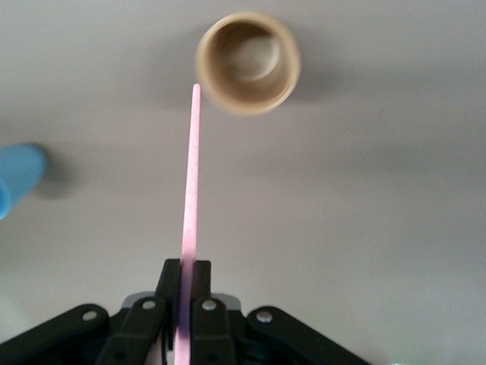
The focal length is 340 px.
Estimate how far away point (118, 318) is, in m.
0.12
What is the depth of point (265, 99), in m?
0.30
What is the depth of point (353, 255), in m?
0.48
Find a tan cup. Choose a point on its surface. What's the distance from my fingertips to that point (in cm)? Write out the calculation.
Where the fingertips would meet: at (189, 280), depth ≈ 16.4 cm
Tan cup: at (248, 61), depth ≈ 37.6 cm
Ahead = object depth - fingertip depth = 37.6 - 16.4 = 21.2 cm
Right of the fingertips ≈ 5.3 cm
Down from the fingertips ≈ -16.9 cm
Total distance = √(ahead² + right² + down²) = √(21.2² + 5.3² + (-16.9)²) = 27.6 cm
